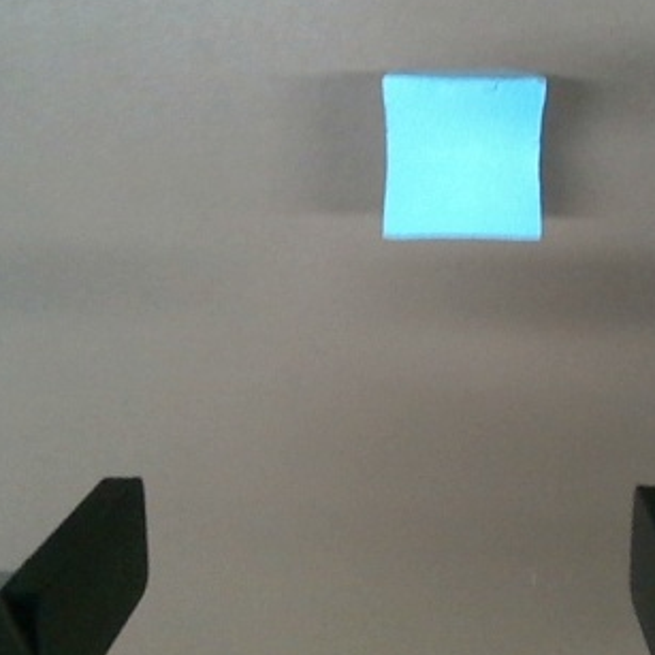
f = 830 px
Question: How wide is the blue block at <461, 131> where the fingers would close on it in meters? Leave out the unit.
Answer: 0.054

